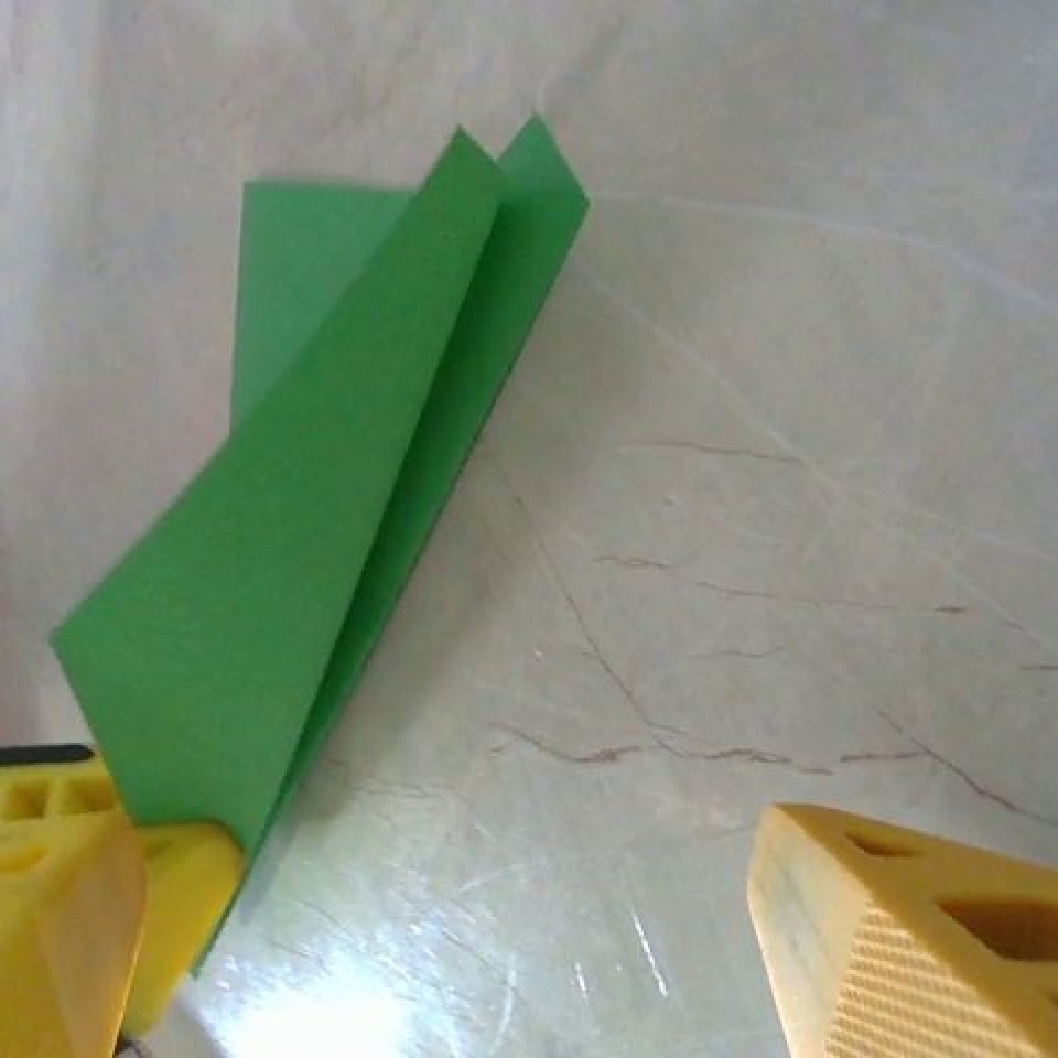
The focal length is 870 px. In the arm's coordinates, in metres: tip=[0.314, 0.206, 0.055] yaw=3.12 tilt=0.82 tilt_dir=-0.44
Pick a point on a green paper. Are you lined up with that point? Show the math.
Green paper: pixel (212, 660)
Going straight down, the gripper lands at: (661, 739)
Error right in the picture ≈ -0.063 m
Error up in the picture ≈ 0.007 m
Picture right, in the arm's axes = (cos(yaw), sin(yaw)) = (cos(3.12), sin(3.12)) = (-1.000, 0.022)
Picture up, in the arm's axes = (-sin(yaw), cos(yaw)) = (-0.022, -1.000)
Move = error right × picture right + error up × picture up = -0.063 × (-1.000, 0.022) + 0.007 × (-0.022, -1.000) = (0.063, -0.008) m
Goal = tip + move = (0.314, 0.206) + (0.063, -0.008) = (0.377, 0.198) m
Length of the move = √(0.063² + (-0.008)²) = 0.064 m
Lined up (within 0.02 m)? 0.064 ≥ 0.02, so no
